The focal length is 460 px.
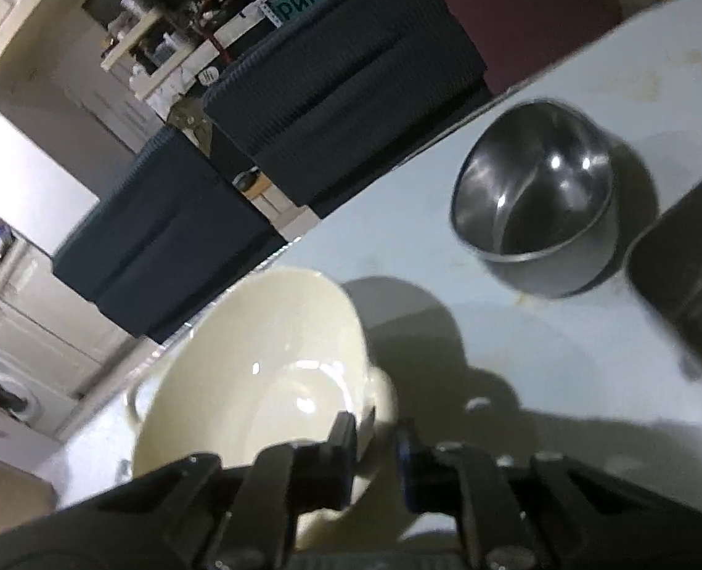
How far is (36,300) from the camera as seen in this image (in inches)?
79.42

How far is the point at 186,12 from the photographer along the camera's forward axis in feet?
4.997

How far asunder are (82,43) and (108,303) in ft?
5.606

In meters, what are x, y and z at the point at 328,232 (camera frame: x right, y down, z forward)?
(-0.018, -0.041, 0.353)

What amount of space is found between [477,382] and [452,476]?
4.79 inches

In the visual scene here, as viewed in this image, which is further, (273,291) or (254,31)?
(254,31)

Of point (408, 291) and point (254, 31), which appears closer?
point (408, 291)

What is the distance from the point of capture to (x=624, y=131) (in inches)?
9.09

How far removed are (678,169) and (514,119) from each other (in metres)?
0.095

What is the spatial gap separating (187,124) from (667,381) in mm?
1949

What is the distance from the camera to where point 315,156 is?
0.684 metres

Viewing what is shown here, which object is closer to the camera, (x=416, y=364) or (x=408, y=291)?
(x=416, y=364)

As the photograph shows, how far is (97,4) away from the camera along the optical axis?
1571mm

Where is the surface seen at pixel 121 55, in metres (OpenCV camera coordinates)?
(-0.938, -0.948, 1.538)

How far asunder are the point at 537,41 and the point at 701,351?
166.8 cm

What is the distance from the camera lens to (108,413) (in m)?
0.433

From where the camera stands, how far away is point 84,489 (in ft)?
1.262

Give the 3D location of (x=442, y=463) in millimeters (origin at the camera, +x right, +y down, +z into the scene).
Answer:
(19, 38, 91)

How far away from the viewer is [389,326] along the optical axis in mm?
258

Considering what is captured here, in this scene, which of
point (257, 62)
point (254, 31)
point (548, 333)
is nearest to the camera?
point (548, 333)

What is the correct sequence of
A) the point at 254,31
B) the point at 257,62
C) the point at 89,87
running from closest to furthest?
the point at 257,62 < the point at 254,31 < the point at 89,87

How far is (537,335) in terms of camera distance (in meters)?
0.197

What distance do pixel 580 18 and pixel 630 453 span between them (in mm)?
1841
